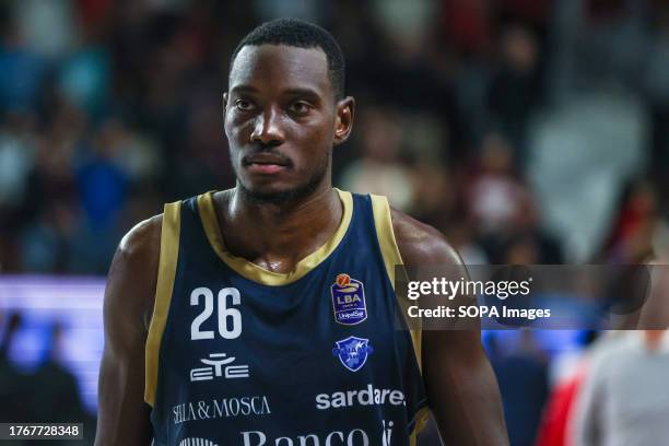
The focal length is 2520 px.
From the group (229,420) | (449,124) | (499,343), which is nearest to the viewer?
(229,420)

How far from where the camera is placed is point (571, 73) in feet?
72.2

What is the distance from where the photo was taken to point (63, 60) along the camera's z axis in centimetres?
2100

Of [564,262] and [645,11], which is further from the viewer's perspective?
[645,11]

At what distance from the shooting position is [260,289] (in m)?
6.69

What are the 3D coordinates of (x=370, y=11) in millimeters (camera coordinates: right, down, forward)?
(304, -1808, 21516)

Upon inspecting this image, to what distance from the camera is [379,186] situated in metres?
18.1

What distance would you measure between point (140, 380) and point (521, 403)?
7266mm

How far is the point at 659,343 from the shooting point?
10.2 m

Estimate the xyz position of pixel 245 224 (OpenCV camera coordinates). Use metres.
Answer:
(-0.25, 0.00, 6.94)

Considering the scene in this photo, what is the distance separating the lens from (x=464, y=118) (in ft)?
68.0

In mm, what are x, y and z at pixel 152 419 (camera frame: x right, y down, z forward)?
(-485, 523, 6715)

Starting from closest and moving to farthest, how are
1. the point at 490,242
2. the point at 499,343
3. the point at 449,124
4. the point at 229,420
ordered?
the point at 229,420 → the point at 499,343 → the point at 490,242 → the point at 449,124

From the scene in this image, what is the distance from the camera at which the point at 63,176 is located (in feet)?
61.5

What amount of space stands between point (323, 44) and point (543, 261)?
33.4ft

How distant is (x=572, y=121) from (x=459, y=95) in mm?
1249

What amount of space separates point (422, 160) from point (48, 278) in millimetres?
5133

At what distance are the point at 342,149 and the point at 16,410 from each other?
960cm

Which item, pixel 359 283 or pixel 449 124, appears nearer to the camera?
pixel 359 283

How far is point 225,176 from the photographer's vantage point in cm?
1902

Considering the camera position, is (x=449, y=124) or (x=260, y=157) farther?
(x=449, y=124)

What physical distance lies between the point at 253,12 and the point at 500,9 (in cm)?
211

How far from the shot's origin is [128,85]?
20.7 meters
